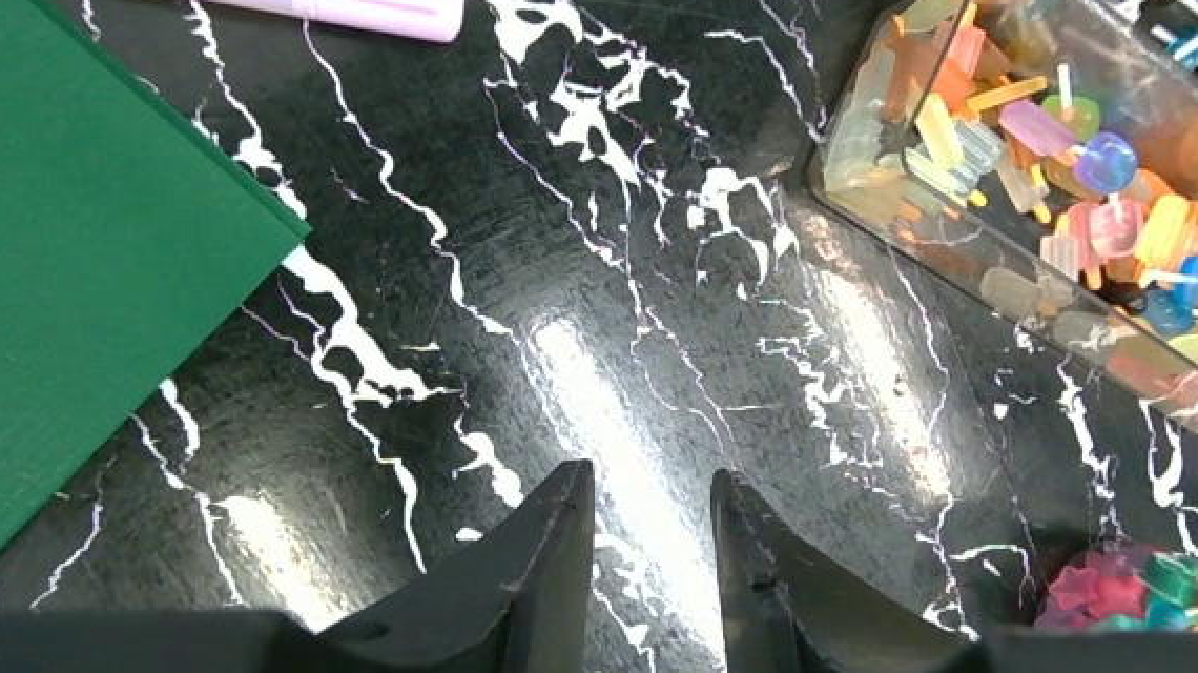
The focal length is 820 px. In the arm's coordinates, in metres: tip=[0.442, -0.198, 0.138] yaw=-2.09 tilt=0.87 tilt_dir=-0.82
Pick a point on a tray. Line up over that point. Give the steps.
Tray: at (1083, 228)
Where the gripper would land: (528, 423)
Gap right in the picture ~ 0.221 m
Gap up in the picture ~ 0.075 m
Picture right, in the arm's axes = (cos(yaw), sin(yaw)) = (cos(-2.09), sin(-2.09)) = (-0.496, -0.868)
Picture up, in the arm's axes = (-sin(yaw), cos(yaw)) = (0.868, -0.496)
Move = gap right * picture right + gap up * picture up = 0.221 * (-0.496, -0.868) + 0.075 * (0.868, -0.496) = (-0.045, -0.229) m
Goal = tip + move = (0.442, -0.198) + (-0.045, -0.229) = (0.397, -0.427) m
Length of the move = sqrt((-0.045)**2 + (-0.229)**2) = 0.233 m
Lined up to begin with (within 0.02 m)? 0.233 >= 0.02, so no
